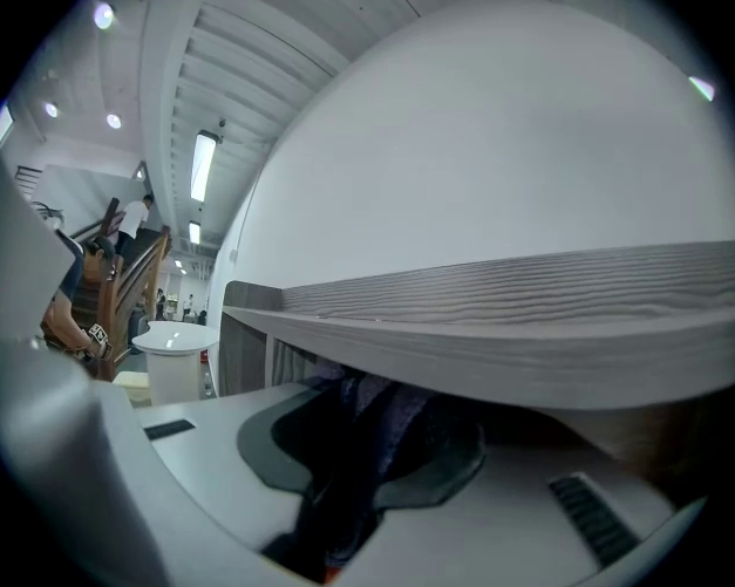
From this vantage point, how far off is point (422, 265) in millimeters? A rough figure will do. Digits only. 186
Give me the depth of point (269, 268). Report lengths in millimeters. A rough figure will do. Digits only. 522
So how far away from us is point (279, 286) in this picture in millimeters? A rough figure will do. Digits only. 435
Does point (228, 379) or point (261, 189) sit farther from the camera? point (261, 189)
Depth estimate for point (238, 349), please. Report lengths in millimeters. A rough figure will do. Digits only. 305
